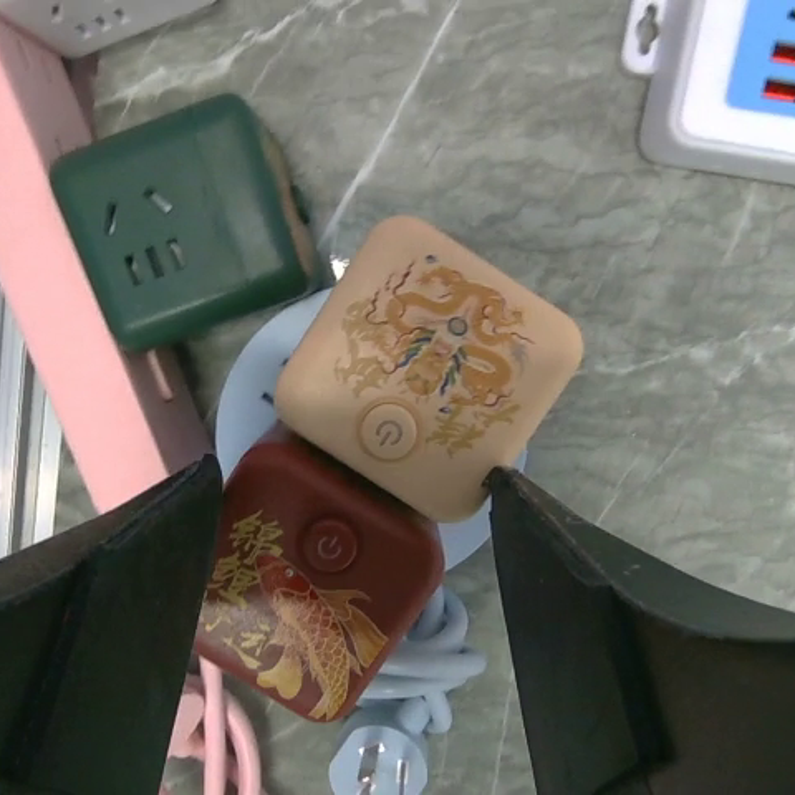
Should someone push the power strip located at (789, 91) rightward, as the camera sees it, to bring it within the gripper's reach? No.
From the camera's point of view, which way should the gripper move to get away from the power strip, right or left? Left.
